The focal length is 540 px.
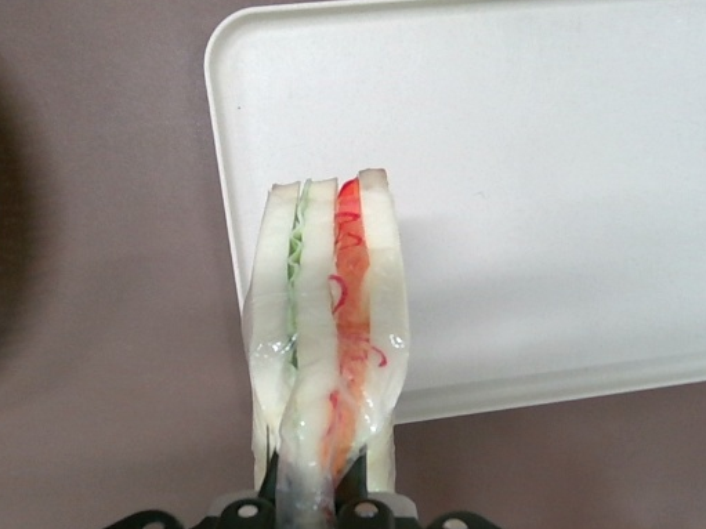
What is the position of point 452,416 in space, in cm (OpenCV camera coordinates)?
(6.9, 10.6, 36.5)

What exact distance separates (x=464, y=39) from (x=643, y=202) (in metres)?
0.161

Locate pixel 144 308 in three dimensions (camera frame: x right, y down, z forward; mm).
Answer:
(-134, 29, 344)

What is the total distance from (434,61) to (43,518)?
39.8 cm

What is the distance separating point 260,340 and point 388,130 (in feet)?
0.710

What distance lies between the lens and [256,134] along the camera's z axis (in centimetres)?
33.3

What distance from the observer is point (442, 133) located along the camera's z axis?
342mm

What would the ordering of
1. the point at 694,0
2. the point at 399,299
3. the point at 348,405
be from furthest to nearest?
the point at 694,0 → the point at 399,299 → the point at 348,405

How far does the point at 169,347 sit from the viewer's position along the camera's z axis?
349mm

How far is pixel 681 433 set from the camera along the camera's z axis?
38.6 centimetres

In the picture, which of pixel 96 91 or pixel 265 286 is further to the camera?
pixel 96 91

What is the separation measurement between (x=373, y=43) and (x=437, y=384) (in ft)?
0.732

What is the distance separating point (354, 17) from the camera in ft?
1.077

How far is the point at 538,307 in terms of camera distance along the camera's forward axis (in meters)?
0.363

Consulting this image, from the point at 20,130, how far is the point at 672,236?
0.422 metres

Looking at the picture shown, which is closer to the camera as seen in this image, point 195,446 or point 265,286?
point 265,286

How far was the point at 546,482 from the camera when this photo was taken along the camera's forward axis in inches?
15.11

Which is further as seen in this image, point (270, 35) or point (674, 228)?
point (674, 228)

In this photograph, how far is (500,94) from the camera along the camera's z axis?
342mm

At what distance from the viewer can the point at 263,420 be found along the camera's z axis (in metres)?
0.143

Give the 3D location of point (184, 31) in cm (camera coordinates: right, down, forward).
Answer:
(-9.9, -13.7, 32.4)

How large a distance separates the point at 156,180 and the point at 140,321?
0.297 feet

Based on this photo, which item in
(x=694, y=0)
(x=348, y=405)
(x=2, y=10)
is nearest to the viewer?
(x=348, y=405)
